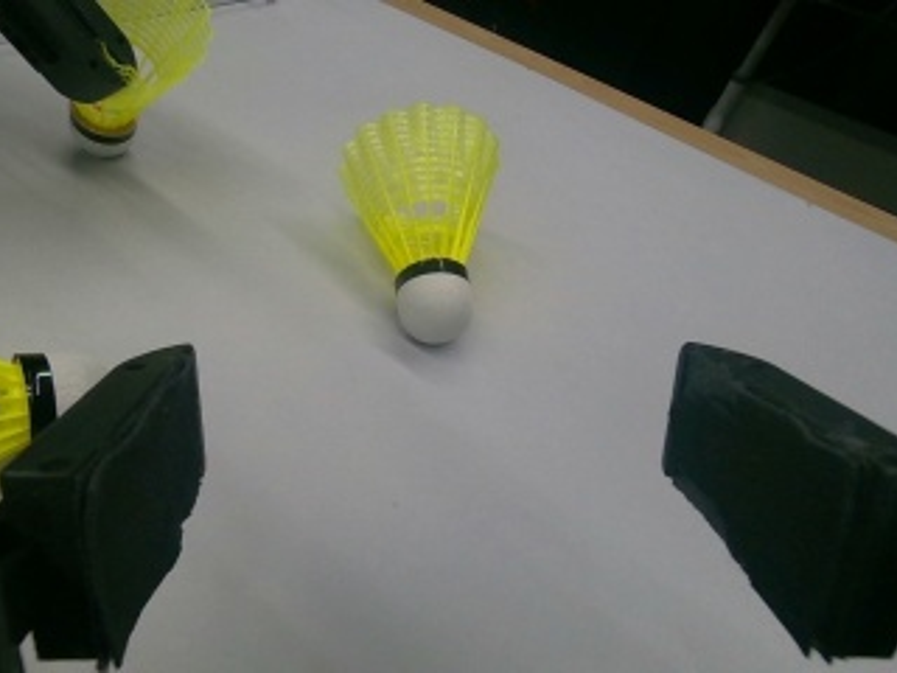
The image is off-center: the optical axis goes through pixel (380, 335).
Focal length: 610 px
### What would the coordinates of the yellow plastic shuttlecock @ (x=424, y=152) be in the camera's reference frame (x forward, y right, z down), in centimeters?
(21.7, 1.6, -6.5)

